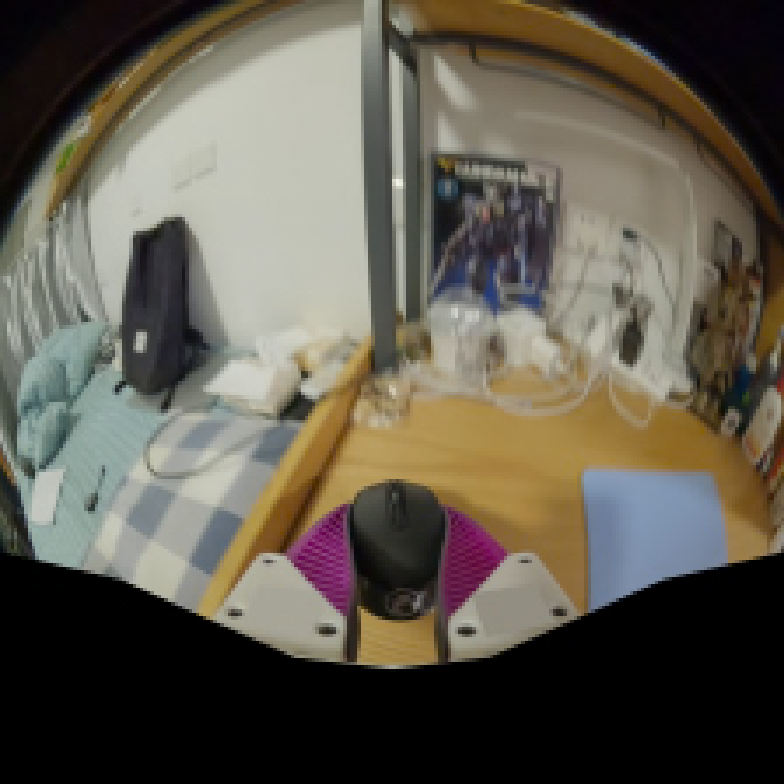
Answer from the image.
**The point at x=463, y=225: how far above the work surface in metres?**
0.19 meters

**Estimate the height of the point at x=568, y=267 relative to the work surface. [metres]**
0.13 meters

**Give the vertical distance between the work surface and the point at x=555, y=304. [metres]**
0.06 meters

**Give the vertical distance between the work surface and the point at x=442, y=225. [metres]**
0.19 meters

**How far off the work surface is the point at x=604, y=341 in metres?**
0.07 meters

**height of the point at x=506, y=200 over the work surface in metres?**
0.24 meters

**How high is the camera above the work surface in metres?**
0.26 meters

